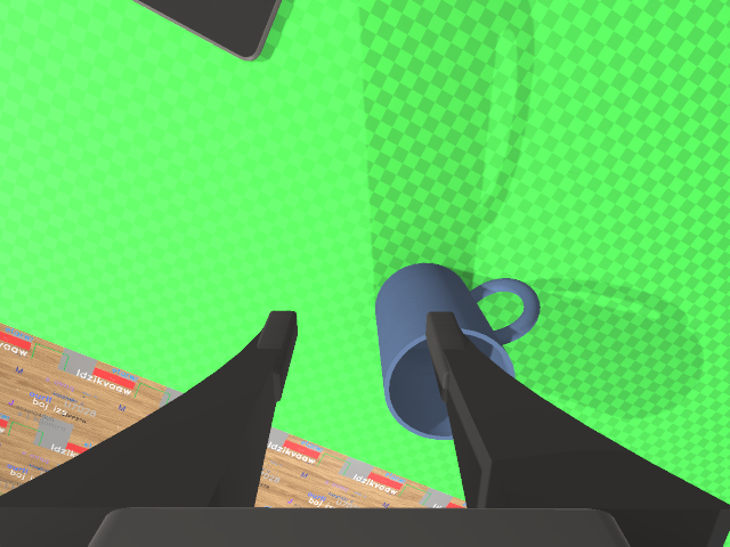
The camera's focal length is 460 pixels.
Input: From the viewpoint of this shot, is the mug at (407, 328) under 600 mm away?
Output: yep
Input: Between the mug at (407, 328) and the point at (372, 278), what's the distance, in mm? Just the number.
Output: 97
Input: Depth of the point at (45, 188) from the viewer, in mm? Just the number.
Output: 338
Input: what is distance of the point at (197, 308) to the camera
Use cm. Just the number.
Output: 37.6
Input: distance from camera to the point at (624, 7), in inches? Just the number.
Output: 12.1
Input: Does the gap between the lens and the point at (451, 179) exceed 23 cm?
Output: yep
